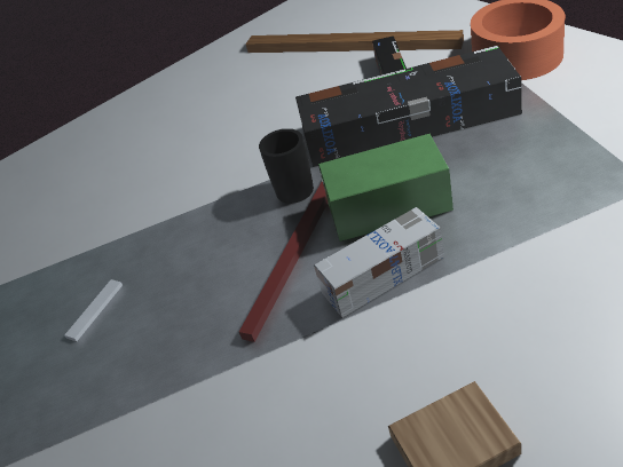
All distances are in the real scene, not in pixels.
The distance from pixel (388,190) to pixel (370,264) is 3 in.
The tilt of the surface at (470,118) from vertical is 0 deg.
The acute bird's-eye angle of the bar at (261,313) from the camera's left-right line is 68 deg.
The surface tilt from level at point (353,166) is 0 deg.
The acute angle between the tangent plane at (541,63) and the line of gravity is 0 deg.
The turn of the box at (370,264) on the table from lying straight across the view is 30 deg.
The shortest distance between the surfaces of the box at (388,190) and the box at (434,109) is 2 in.
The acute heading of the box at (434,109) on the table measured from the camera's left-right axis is 8 deg.
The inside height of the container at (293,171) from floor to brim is 2 in.
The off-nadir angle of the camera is 47 deg.
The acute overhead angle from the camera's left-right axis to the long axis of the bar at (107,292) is 64 deg.
